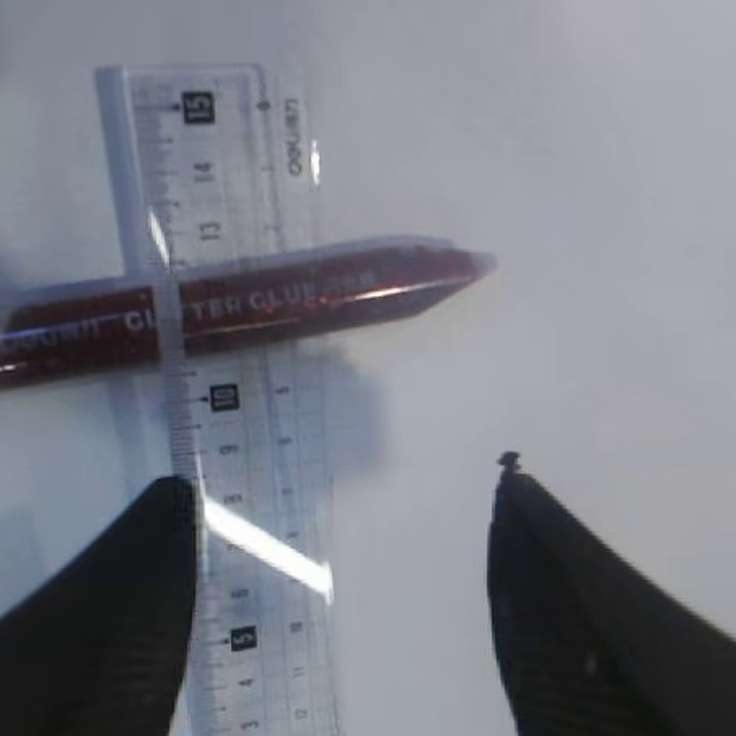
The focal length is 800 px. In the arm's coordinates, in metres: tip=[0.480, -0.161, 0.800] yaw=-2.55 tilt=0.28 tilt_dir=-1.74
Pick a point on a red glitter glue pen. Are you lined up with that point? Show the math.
Red glitter glue pen: at (305, 295)
Going straight down, the gripper lands at: (307, 457)
Gap right in the picture: about -0.001 m
Gap up in the picture: about 0.032 m
Picture right, in the arm's axes = (cos(yaw), sin(yaw)) = (cos(-2.55), sin(-2.55)) = (-0.830, -0.558)
Picture up, in the arm's axes = (-sin(yaw), cos(yaw)) = (0.558, -0.830)
Move = gap right * picture right + gap up * picture up = -0.001 * (-0.830, -0.558) + 0.032 * (0.558, -0.830) = (0.019, -0.026) m
New position = tip + move = (0.480, -0.161) + (0.019, -0.026) = (0.499, -0.187) m
Length of the move = sqrt(0.019^2 + (-0.026)^2) = 0.032 m
Lined up (within 0.02 m)? 0.032 >= 0.02, so no
